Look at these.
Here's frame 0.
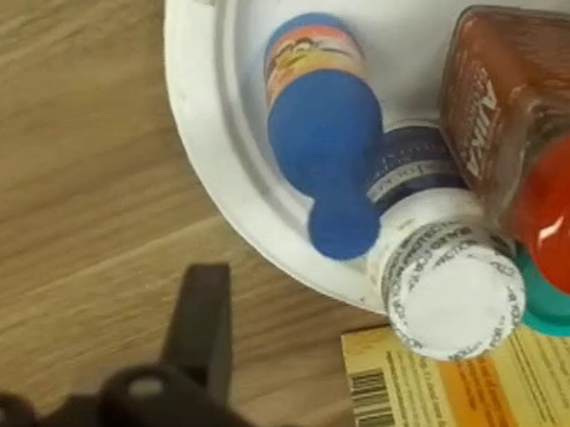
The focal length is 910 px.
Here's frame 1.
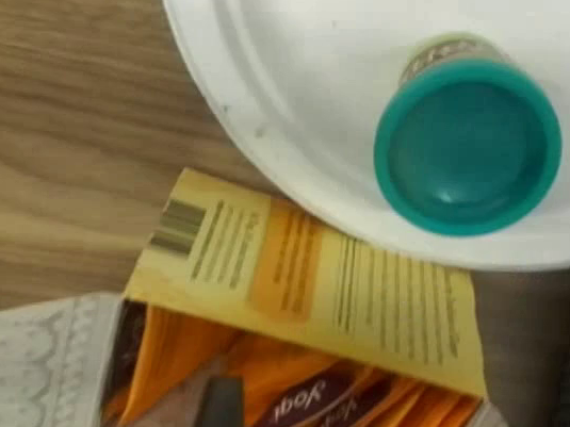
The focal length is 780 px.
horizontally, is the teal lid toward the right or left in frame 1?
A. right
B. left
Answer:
A.
